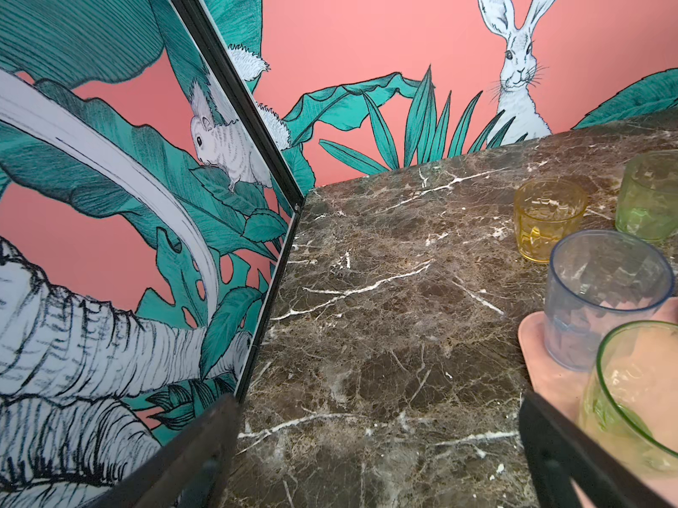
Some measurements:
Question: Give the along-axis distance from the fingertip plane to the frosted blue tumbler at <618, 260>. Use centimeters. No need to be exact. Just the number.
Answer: 16

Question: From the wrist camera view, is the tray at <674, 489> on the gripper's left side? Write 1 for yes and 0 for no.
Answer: 0

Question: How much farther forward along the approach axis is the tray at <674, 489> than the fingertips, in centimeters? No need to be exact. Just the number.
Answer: 7

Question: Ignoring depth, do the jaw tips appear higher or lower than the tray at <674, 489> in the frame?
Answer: higher

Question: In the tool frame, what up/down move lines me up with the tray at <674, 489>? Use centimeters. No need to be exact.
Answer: down by 20

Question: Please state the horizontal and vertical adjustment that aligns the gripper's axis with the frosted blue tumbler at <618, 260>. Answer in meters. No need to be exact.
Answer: right by 0.22, down by 0.04

